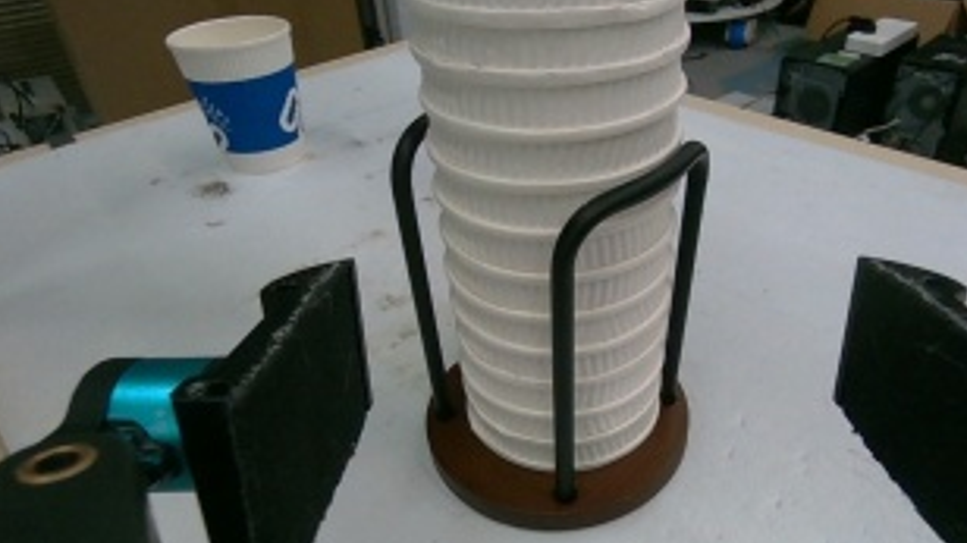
If we cropped this photo down to only its right half, would the cup still be in it?
A: yes
B: no
B
If the image were rotated by four quarter turns, would the cup sit on the right or left?
A: right
B: left
B
